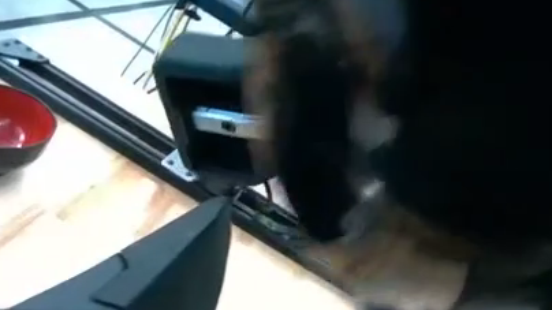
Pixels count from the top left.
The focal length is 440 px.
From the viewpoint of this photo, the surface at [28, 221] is 48 cm away.
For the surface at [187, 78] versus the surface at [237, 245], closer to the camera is the surface at [187, 78].
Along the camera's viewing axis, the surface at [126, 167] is 62 cm out.
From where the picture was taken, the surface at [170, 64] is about 15 cm away.
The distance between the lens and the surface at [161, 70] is 15 cm.
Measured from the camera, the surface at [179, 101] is 16 cm away.
